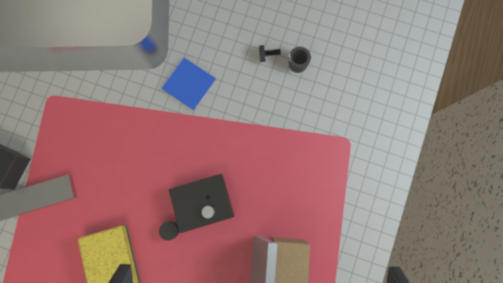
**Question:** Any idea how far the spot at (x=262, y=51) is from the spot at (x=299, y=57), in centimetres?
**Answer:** 6 cm

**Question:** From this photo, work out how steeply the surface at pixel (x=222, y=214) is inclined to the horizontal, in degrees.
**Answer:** 0 deg

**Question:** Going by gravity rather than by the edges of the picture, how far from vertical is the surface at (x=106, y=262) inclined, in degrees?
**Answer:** 90 deg

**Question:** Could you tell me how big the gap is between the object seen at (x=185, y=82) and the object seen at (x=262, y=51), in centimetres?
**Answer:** 7 cm

